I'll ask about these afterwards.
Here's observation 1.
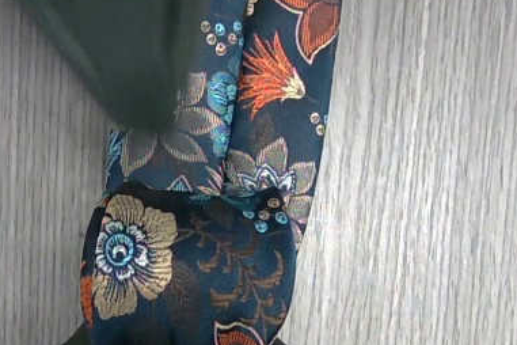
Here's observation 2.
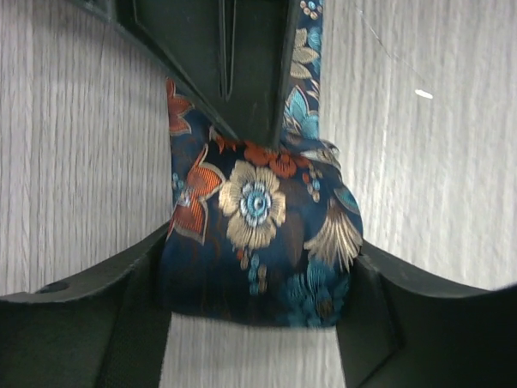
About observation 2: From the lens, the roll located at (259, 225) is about 0.10 m away.
